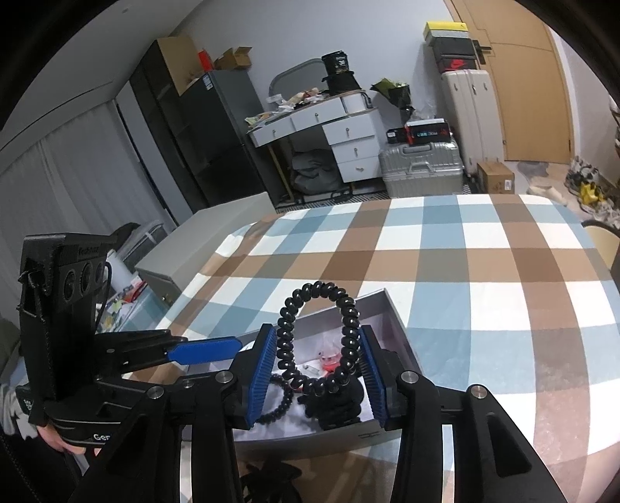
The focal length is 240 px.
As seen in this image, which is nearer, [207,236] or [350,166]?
[207,236]

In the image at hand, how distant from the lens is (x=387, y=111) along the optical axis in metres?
1.502

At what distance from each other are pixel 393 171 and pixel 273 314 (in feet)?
4.030

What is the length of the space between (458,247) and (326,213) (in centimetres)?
28.6

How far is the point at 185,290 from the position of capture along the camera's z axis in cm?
44.1

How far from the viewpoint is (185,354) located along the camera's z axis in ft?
0.501

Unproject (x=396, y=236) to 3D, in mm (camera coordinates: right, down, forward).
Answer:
(117, -48, 339)

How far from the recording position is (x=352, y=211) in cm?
45.3

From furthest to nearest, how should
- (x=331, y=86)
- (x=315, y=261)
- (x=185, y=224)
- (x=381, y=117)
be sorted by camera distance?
(x=381, y=117) > (x=331, y=86) > (x=185, y=224) > (x=315, y=261)

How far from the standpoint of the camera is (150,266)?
1.835ft

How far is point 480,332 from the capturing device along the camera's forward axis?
17.5 cm

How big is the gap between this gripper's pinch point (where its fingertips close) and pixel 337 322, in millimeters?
67

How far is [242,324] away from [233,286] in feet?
0.352

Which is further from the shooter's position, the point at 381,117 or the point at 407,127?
the point at 381,117

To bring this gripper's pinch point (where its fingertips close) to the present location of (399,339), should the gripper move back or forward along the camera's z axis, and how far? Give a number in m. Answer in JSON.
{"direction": "forward", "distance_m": 0.034}

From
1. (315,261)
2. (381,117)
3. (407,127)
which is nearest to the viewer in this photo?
(315,261)

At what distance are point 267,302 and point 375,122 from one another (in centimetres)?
155.1

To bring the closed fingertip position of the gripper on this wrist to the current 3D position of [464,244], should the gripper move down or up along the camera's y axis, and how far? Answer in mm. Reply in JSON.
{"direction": "up", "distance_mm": 69}

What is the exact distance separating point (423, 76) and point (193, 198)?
270.9 centimetres

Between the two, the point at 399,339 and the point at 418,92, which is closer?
the point at 399,339

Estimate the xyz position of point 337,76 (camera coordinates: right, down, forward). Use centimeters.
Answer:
(13.6, -126.6, 118.2)

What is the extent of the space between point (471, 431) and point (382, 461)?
0.119 meters

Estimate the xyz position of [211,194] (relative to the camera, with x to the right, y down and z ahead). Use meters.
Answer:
(-1.141, -0.809, 2.317)

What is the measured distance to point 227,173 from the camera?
2.014m

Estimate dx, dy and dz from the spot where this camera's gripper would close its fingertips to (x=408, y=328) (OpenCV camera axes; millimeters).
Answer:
(87, 21, 85)

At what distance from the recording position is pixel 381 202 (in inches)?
17.43

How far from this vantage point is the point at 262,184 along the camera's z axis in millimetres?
1934
